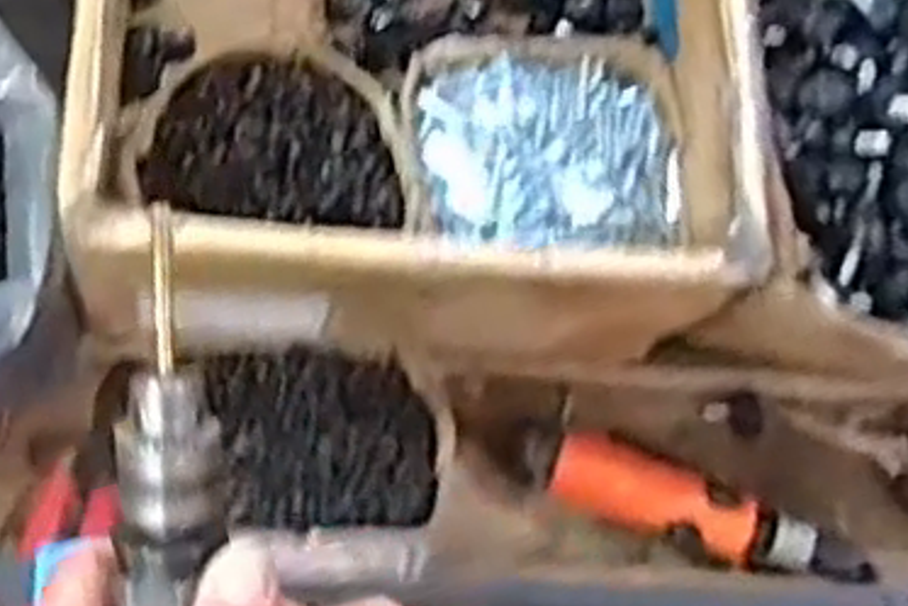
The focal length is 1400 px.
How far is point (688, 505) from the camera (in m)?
0.775
